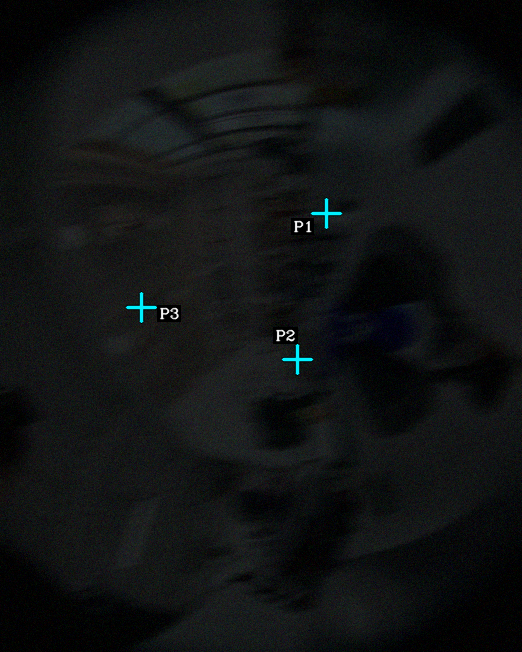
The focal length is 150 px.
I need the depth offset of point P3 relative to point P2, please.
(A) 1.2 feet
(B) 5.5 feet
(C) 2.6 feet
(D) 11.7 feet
C
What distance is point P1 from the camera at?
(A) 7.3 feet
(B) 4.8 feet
A
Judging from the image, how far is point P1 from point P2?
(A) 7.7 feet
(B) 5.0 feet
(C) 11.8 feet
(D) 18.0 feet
C
